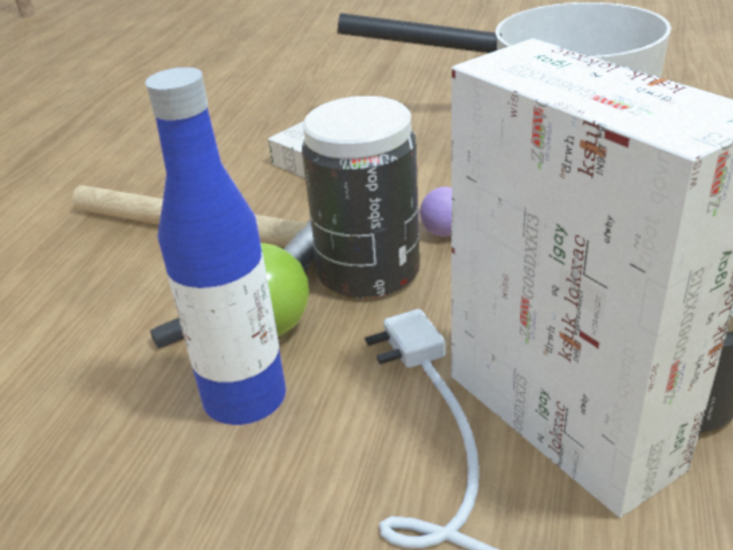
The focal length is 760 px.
<question>Roughly how far is the ball @ x=437, y=212 from the plug @ x=409, y=340 in the actual scene? No need to be exact.</question>
<answer>6 in</answer>
<question>Determine the distance from the bottle @ x=213, y=260 to the surface at x=458, y=121.
a. 16 in
b. 10 in
c. 25 in
d. 6 in</question>
<answer>d.</answer>
<question>Which sits in front relative to the camera, the bottle @ x=213, y=260 or the plug @ x=409, y=340?
a. the plug
b. the bottle</question>
<answer>b.</answer>
